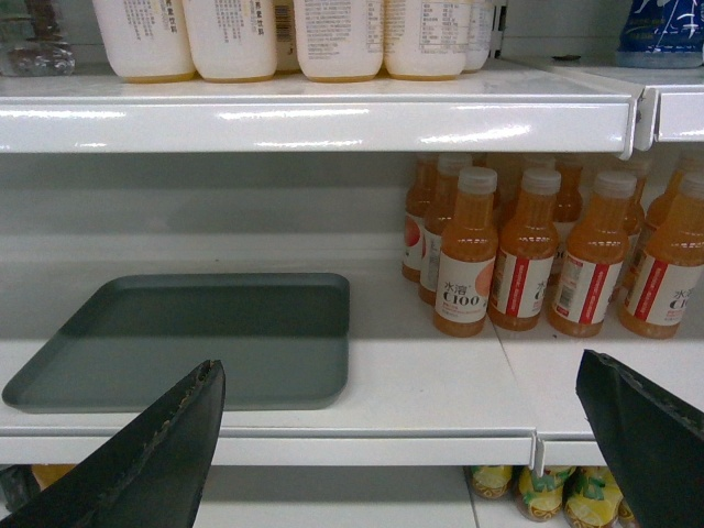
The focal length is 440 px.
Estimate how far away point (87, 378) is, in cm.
46.3
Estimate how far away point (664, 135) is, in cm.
25.4
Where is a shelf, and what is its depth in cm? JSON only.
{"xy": [424, 380], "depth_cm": 46.6}
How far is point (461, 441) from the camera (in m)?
0.404
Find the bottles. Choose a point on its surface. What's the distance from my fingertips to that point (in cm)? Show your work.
Where the fingertips would meet: at (398, 371), depth ≈ 10.1 cm
Bottles: at (528, 259), depth ≈ 49.2 cm
Forward = object depth − fingertip depth = 49.2 − 10.1 = 39.1 cm
Right of the fingertips ≈ 18.1 cm
Down from the fingertips ≈ -3.8 cm
Straight-line distance = √(forward² + right² + down²) = √(39.1² + 18.1² + (-3.8)²) = 43.3 cm
